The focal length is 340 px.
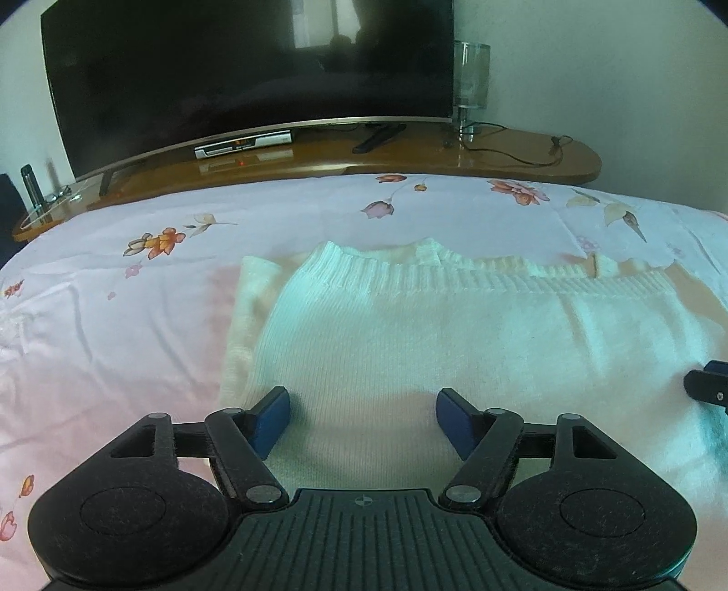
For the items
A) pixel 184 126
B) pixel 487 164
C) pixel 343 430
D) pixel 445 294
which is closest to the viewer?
pixel 343 430

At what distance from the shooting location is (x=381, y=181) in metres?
0.364

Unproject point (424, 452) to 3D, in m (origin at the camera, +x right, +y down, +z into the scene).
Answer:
(0.026, 0.060, 0.137)

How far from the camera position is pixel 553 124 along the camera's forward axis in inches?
33.82

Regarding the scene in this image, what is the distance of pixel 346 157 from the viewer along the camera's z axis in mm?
677

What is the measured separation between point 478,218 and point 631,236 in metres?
0.188

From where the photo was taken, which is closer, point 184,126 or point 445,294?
point 445,294

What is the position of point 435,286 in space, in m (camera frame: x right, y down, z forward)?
(0.046, -0.018, 0.218)

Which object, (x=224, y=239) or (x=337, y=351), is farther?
(x=224, y=239)

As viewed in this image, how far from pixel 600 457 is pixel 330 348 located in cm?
13.8

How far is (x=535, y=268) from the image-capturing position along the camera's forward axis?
235 millimetres

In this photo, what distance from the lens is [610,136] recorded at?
83.6 centimetres

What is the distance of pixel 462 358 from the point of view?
0.173m

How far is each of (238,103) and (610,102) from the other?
3.851 ft

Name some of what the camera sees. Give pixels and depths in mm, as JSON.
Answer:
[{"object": "pink floral sheet", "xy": [113, 309], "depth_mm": 223}, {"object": "set-top box", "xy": [243, 143], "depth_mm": 761}, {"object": "large dark TV", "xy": [251, 69], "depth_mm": 615}, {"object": "wooden TV stand", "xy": [409, 155], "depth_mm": 673}, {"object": "white knitted garment", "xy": [455, 336], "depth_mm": 185}]

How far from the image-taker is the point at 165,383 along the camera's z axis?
0.176 meters

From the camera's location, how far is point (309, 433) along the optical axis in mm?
144

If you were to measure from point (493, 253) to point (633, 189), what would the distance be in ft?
4.084
